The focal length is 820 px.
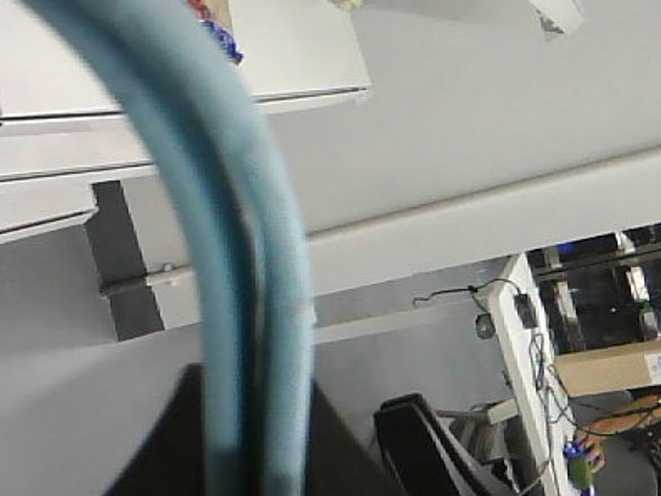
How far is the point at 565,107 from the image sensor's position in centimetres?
130.3

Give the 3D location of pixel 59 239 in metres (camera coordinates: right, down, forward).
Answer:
(-0.516, -0.014, 1.534)

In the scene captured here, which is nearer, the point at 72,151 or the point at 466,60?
the point at 72,151

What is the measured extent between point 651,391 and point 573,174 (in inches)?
40.70

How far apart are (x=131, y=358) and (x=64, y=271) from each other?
0.790ft

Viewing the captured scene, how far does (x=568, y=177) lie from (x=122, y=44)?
1.297 metres

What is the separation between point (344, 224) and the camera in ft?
4.682

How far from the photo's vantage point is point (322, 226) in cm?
143.6

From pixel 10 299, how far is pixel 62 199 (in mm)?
221

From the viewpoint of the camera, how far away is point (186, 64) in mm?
79

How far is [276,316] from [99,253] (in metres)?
1.564

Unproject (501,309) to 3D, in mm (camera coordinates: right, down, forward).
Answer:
(349, 127, 1758)

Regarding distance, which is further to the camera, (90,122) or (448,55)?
(448,55)

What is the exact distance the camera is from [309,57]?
1031 millimetres

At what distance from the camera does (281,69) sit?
0.932 meters

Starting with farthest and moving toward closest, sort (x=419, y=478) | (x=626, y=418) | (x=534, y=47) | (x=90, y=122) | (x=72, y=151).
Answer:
(x=626, y=418), (x=534, y=47), (x=72, y=151), (x=90, y=122), (x=419, y=478)

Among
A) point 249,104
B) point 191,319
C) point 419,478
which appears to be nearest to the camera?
point 249,104

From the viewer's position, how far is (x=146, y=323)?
157.8 centimetres

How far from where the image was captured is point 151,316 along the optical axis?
61.84 inches

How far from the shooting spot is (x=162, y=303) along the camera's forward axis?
155.9 centimetres

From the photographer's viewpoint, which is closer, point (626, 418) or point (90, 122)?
point (90, 122)

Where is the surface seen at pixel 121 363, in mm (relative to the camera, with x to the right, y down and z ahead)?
(-416, 232, 1623)

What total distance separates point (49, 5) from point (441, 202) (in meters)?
1.319
